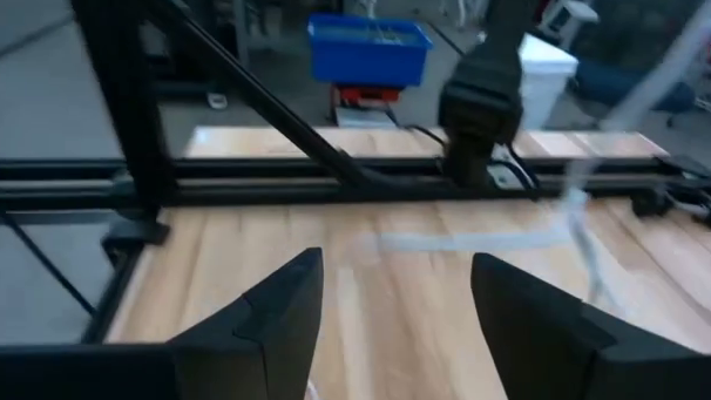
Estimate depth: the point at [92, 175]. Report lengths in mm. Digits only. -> 435
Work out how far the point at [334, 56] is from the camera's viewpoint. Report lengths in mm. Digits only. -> 1694
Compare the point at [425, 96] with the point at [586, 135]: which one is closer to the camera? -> point at [586, 135]
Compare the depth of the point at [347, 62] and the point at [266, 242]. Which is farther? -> point at [347, 62]
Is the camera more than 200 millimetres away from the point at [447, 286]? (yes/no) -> yes
